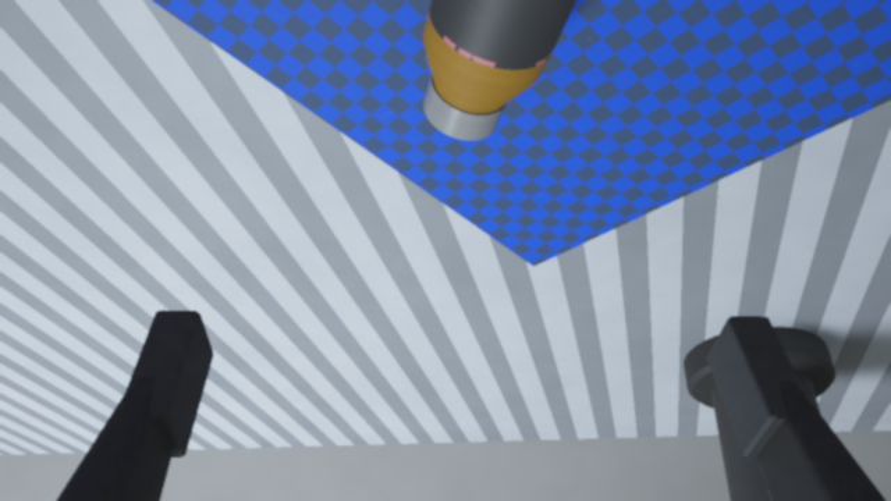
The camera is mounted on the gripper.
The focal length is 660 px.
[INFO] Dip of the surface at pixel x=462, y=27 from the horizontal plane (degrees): 33
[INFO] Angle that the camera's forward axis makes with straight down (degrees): 54
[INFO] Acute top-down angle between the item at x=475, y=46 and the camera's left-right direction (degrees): 76
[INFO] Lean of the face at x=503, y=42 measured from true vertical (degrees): 88
